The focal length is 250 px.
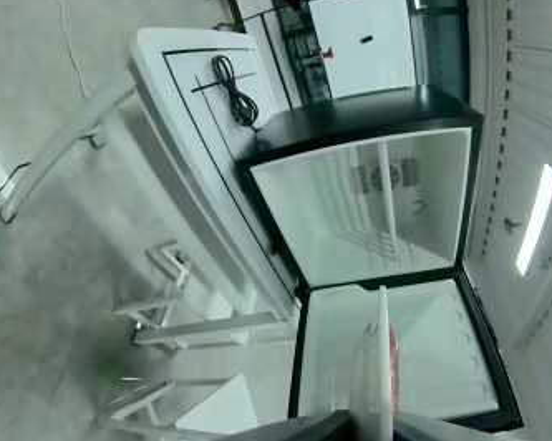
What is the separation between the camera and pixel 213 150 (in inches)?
20.18

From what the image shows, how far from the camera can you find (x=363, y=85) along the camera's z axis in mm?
2593

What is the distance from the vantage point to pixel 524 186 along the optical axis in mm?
2032

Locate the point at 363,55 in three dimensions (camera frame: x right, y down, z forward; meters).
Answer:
(0.779, -1.764, 2.411)

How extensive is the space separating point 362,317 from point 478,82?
139.52 inches

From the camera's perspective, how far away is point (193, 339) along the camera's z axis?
0.877m

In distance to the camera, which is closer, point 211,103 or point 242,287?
point 211,103

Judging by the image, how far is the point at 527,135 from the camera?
6.147 ft

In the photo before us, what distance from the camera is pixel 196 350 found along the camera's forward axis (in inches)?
50.22

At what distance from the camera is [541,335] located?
1603mm

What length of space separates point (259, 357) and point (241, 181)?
160.2 cm

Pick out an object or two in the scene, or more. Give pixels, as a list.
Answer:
- plate (375,358)

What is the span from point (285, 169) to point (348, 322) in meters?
0.427

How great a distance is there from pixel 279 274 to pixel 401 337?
348 millimetres

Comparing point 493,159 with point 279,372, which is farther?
point 493,159

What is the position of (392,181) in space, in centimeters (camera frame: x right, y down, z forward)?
(31.9, -12.3, 67.3)

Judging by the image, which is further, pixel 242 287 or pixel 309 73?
pixel 309 73

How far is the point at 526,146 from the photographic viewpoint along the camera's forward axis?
1936 millimetres
